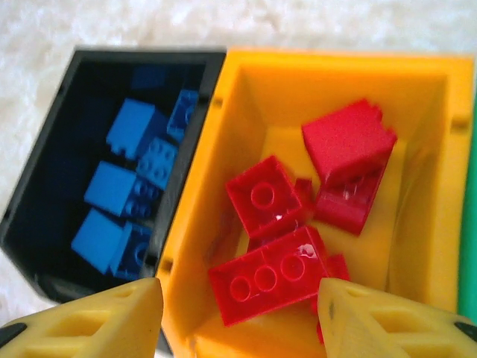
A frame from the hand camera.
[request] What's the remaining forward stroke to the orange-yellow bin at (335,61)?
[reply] Roughly 8.9 cm.
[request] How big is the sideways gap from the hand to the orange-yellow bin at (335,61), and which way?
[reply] Best guess: 4.8 cm right.
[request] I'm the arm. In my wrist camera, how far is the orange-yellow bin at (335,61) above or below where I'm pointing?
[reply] Nudge it 6.3 cm up.
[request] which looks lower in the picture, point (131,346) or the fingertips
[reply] Point (131,346) is lower in the picture.
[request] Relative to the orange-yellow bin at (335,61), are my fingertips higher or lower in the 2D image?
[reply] In the 2D image, the fingertips appear lower than the orange-yellow bin at (335,61).
